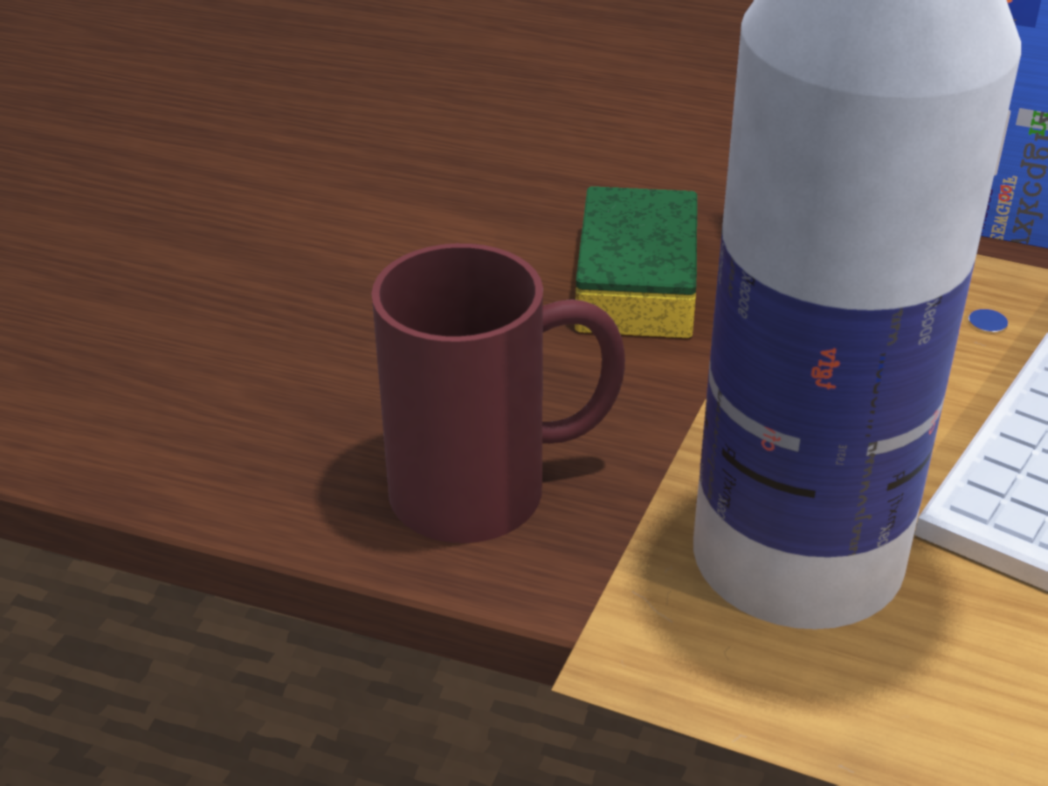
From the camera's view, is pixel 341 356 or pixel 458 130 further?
pixel 458 130

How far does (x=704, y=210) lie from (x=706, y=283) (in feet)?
0.235

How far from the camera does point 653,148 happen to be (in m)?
0.885

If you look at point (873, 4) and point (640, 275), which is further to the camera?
point (640, 275)

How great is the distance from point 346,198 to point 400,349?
29.3cm

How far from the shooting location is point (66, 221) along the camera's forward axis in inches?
32.43

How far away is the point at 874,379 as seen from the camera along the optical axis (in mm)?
507

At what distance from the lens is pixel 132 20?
1027 millimetres

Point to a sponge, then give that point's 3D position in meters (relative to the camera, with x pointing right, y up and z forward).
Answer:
(640,259), at (0.058, 0.066, 0.732)

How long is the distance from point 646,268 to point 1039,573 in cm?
23.8

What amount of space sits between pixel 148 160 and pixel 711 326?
35.9 centimetres

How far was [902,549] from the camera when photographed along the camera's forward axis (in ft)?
1.899

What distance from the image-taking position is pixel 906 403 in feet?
1.702

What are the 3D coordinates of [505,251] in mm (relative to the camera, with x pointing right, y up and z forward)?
(-8, 58, 605)

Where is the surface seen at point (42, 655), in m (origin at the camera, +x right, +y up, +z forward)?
(-0.570, -0.311, 1.749)

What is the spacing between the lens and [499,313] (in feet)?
2.045

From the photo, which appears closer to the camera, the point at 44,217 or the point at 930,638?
the point at 930,638

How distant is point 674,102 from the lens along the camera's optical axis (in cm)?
93.0
